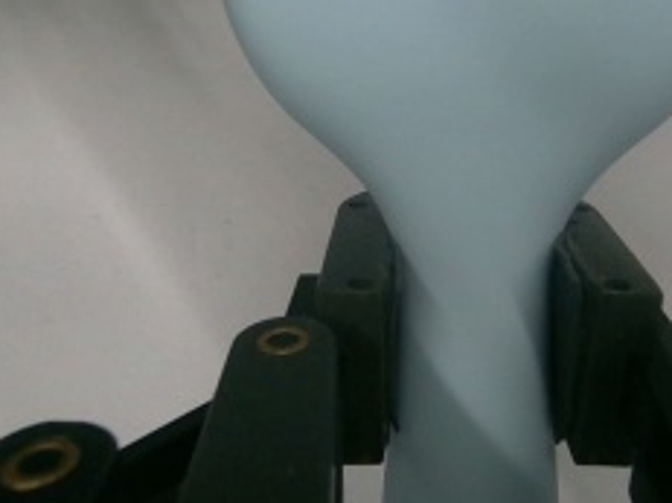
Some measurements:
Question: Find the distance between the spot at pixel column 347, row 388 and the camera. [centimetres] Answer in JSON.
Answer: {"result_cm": 7.7}

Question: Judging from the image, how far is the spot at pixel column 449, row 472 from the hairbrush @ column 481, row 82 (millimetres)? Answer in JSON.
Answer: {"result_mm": 51}

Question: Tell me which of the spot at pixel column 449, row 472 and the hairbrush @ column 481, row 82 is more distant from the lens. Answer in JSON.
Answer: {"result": "spot at pixel column 449, row 472"}

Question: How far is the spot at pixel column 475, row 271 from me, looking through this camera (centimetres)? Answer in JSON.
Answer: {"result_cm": 8.2}

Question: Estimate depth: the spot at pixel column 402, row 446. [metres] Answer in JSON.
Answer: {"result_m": 0.089}

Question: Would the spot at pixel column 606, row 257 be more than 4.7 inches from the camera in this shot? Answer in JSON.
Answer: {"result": false}

